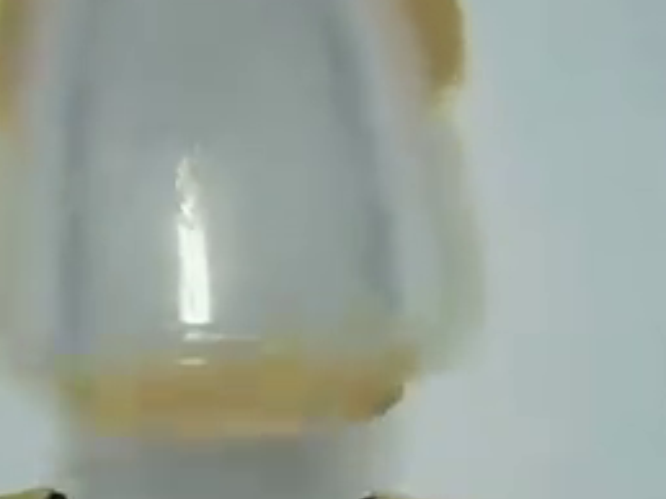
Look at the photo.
the surface at column 300, row 27 observed depth:
0.213 m
distance to the surface at column 556, row 159 minus distance to the surface at column 450, row 448:
0.047 m
camera range to the surface at column 362, row 298:
0.182 m
distance from camera to the surface at column 189, row 40:
0.200 m
distance from the surface at column 189, row 40 to the surface at column 556, row 159:
0.159 m
the surface at column 571, row 174 or the surface at column 24, row 236 farther away:
the surface at column 571, row 174
3D distance between the surface at column 362, row 298 and the surface at column 300, row 27:
0.113 m
